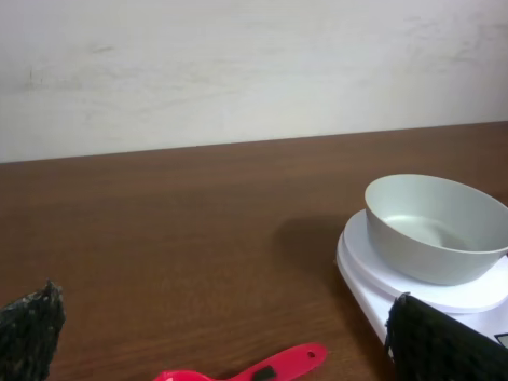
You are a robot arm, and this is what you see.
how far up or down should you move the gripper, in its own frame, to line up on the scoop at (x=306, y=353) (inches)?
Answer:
down by 6.3 in
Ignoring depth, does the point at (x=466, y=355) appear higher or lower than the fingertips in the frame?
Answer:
lower
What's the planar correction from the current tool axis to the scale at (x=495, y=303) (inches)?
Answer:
right by 8.4 in, then down by 5.3 in
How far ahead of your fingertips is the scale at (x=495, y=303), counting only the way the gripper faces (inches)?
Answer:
about 5.5 in
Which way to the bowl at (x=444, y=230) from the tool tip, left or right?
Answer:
right
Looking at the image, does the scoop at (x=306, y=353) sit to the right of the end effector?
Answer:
yep
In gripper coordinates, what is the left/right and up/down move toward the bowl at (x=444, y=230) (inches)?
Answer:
right by 8.2 in, then down by 4.5 in
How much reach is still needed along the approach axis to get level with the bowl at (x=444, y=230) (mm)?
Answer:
about 216 mm
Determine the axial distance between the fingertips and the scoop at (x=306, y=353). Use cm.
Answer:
about 11.5 cm
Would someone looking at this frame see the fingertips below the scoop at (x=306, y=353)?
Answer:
nope
